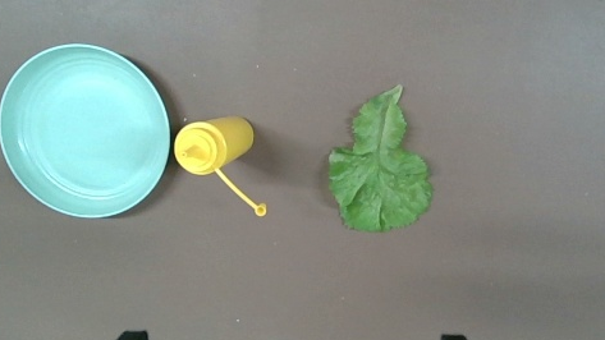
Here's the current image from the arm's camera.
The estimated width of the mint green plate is eight inches.
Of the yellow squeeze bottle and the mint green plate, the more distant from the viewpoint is the mint green plate.
